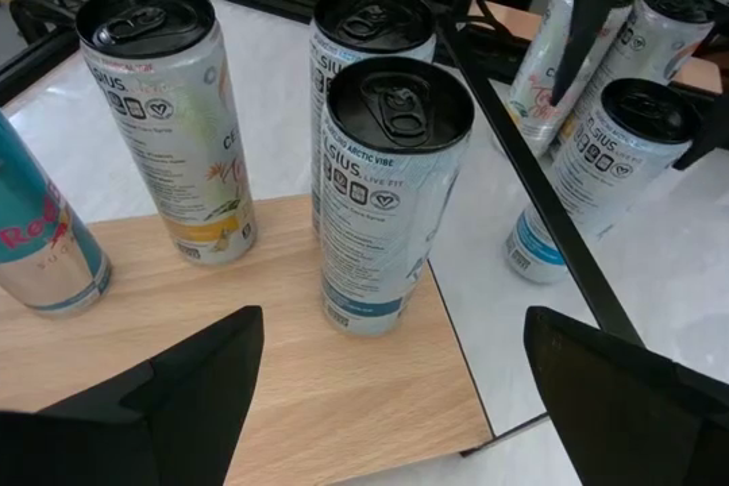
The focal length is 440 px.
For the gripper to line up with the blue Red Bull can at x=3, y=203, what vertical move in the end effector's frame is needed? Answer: Around 1cm up, I think.
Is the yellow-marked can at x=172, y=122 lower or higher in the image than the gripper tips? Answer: In the image, the yellow-marked can at x=172, y=122 appears higher than the gripper tips.
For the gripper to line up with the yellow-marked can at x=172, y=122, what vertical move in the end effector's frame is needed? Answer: Around 4cm up, I think.
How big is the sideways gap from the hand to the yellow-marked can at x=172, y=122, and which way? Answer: Estimate: 9cm to the left.
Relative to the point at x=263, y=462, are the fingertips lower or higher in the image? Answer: In the image, the fingertips appear higher than the point at x=263, y=462.
